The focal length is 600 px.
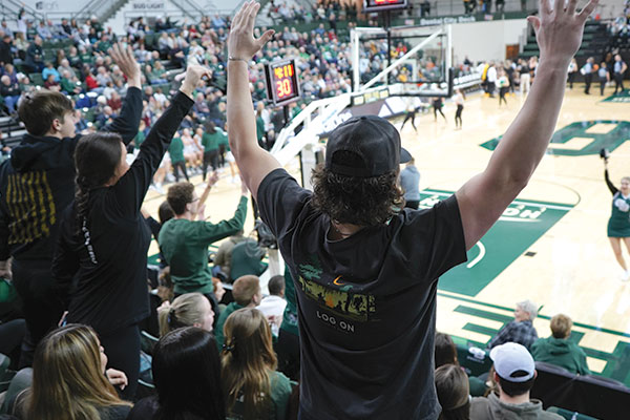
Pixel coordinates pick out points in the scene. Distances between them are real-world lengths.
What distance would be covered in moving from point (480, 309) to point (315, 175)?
610 cm

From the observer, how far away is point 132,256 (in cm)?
262

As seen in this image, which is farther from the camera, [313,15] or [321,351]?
[313,15]

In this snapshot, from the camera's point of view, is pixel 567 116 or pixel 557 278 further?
pixel 567 116

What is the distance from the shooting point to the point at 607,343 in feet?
19.9

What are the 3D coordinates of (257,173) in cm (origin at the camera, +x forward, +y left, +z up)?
(166, 16, 10)

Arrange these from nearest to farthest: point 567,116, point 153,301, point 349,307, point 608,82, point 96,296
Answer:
point 349,307
point 96,296
point 153,301
point 567,116
point 608,82

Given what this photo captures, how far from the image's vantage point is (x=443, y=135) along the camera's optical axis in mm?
17891

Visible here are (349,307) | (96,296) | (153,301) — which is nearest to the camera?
(349,307)

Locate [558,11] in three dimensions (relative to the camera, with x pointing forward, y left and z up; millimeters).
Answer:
(1232, -503, 412)

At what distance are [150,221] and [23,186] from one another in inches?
110

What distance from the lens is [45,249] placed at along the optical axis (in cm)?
304

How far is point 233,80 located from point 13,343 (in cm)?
305

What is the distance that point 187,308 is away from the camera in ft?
11.9

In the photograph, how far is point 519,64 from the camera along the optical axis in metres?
26.8

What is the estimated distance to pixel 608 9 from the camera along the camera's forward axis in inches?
1172

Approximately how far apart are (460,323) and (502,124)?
530 inches

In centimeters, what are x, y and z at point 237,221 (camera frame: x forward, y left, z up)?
(424, 55, -8)

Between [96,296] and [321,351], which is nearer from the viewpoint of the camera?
[321,351]

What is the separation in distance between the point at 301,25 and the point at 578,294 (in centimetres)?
2390

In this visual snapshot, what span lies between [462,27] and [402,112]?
1289 centimetres

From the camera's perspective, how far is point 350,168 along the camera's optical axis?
1357mm

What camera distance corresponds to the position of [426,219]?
4.27ft
